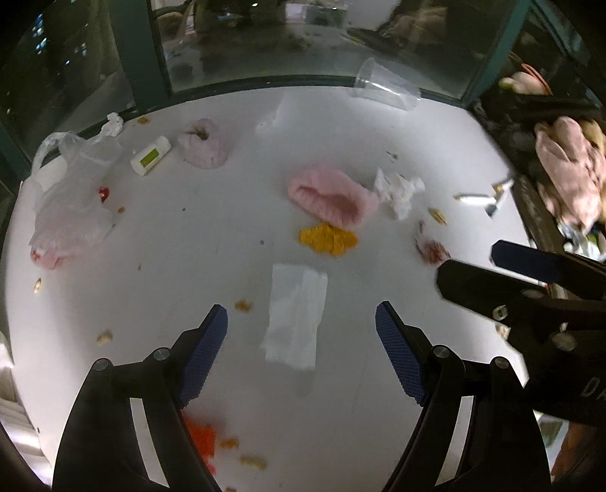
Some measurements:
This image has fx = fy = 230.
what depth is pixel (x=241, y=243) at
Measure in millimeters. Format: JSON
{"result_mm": 251}
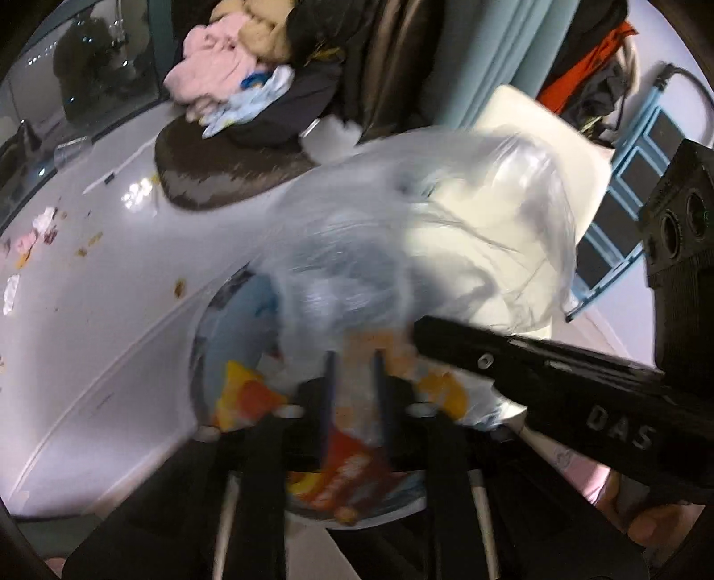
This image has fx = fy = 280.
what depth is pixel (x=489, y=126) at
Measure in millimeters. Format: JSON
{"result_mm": 447}
